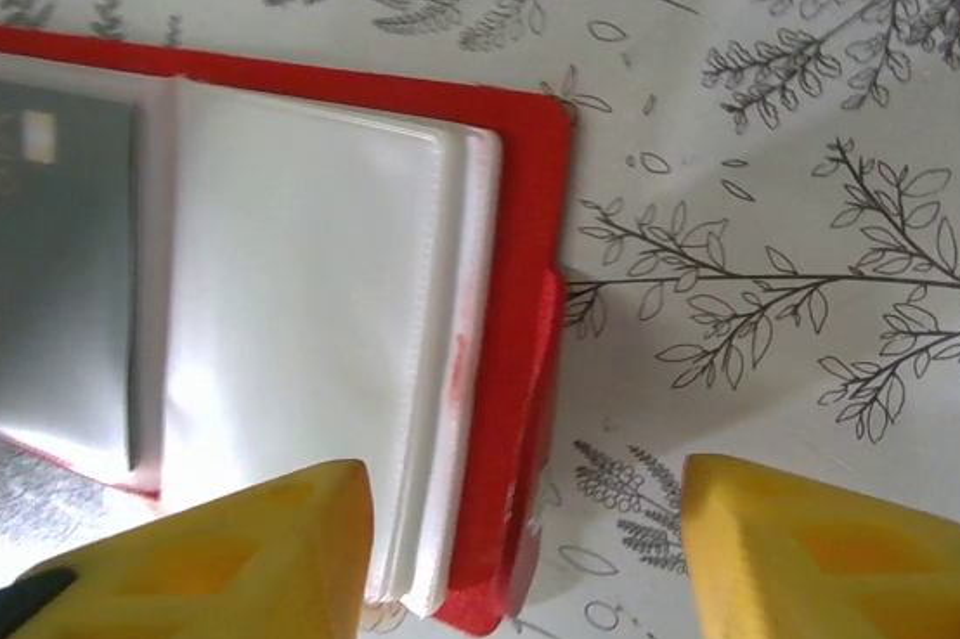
**Which side should I shove the dark grey card located at [51, 198] from, left or right, so it slides out of the frame across the closer side edge?**
right

**If a tag for the gripper must sit beside it facing away from the dark grey card located at [51, 198], should it go on the gripper's right or left side?**
right

